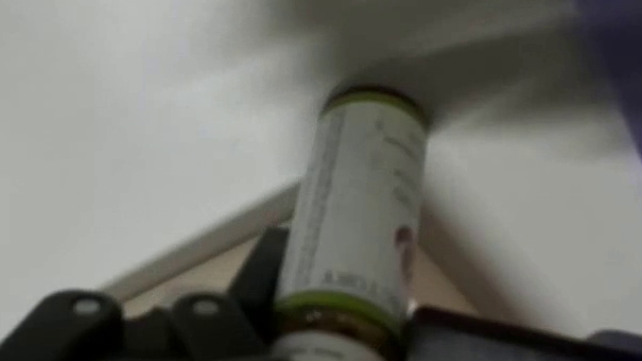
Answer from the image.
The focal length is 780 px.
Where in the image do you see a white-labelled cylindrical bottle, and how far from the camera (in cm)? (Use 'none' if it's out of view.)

(358, 196), 14.9 centimetres

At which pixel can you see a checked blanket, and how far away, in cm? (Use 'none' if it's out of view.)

none

